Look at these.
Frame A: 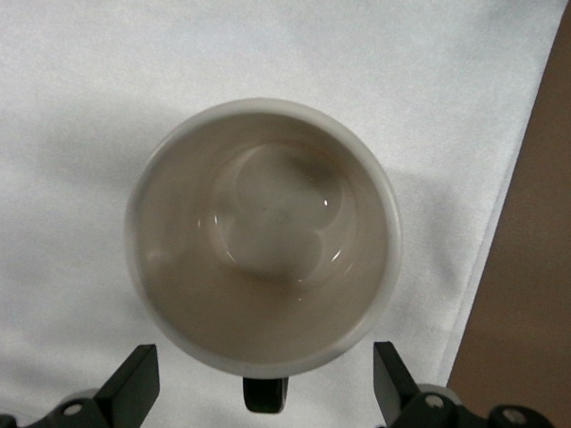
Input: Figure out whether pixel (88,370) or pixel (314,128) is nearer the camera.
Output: pixel (314,128)
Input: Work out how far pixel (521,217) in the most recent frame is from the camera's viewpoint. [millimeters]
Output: 197
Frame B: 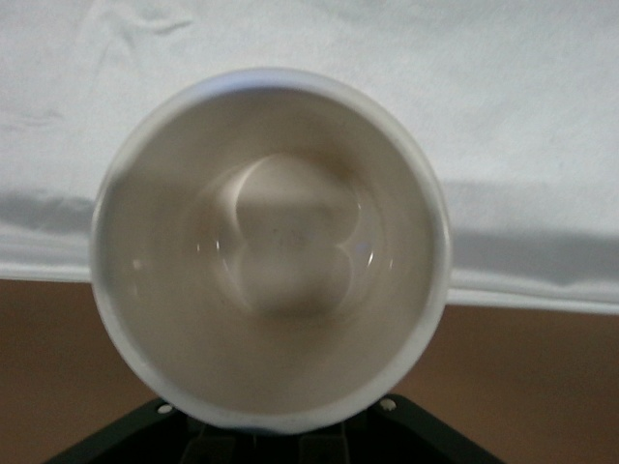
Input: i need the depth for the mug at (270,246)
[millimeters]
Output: 176
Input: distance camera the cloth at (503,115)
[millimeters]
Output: 236
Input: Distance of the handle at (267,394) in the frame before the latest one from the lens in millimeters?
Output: 153
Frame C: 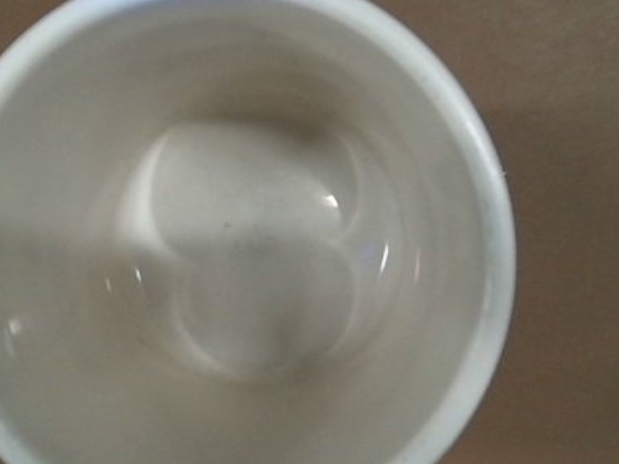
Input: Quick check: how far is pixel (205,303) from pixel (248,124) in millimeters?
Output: 54
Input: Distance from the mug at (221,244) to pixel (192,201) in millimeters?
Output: 15
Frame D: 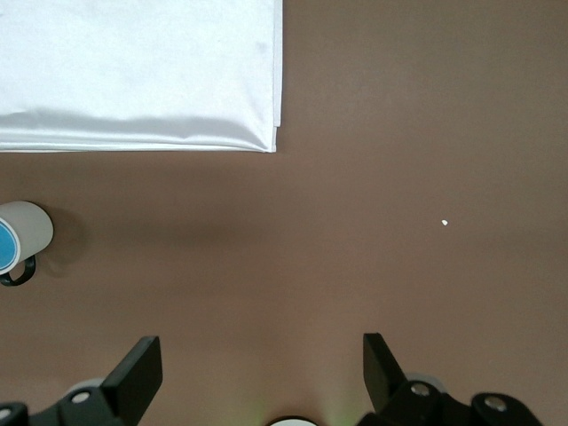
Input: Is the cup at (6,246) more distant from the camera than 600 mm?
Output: No
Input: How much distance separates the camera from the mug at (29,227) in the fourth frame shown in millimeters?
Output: 492
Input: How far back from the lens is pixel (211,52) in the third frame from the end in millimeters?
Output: 254
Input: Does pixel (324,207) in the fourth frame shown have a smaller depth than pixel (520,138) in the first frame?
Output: No
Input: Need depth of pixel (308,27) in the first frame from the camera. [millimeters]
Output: 196
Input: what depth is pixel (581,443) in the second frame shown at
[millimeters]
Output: 247
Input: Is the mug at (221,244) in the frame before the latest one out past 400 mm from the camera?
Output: No
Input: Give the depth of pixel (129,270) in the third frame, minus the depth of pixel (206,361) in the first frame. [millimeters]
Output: 43
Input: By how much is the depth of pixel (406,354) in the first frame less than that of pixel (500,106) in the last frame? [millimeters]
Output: 317
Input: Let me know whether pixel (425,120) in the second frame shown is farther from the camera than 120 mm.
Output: Yes
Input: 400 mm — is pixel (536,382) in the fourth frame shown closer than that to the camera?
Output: No
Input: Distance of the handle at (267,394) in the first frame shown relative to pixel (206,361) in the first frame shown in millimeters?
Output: 40
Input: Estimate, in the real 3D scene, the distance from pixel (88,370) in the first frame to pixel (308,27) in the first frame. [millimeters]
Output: 233
